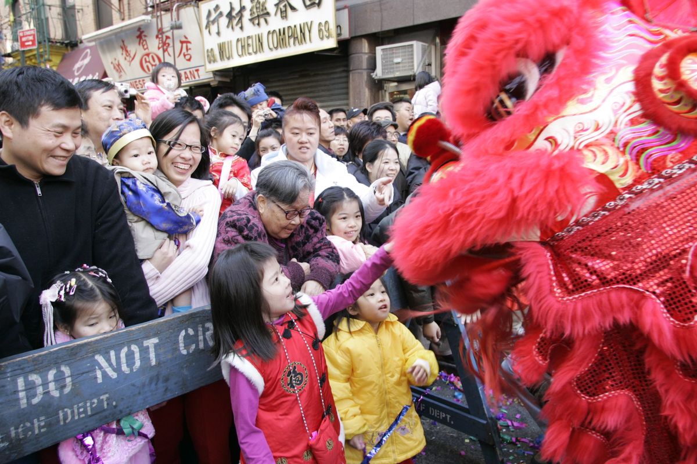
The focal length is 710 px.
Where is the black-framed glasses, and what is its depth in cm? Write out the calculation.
Pixel: (182, 145)
Endpoints: (157, 140), (205, 150)
Size in pixels = sqrt((205 - 157)**2 + (150 - 140)**2) = 49 px
True size ~ 14.8 cm
Depth = focal length * true size / size in pixels = 710 * 14.8 / 49 = 214.4 cm
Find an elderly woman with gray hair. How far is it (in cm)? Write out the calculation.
Pixel: (283, 226)
Endpoints: (255, 190), (329, 286)
Size in pixels = sqrt((329 - 255)**2 + (286 - 190)**2) = 121 px
True size ~ 35.6 cm
Depth = focal length * true size / size in pixels = 710 * 35.6 / 121 = 208.9 cm
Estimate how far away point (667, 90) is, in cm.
129.1
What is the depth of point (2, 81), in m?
1.661
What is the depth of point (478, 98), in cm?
138.2
